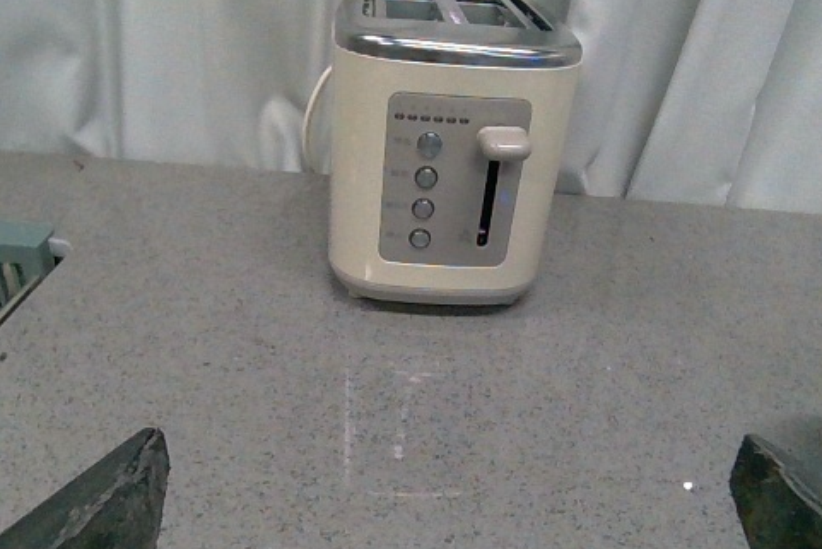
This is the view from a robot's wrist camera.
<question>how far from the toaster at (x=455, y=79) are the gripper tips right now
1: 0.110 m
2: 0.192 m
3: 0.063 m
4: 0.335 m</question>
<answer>4</answer>
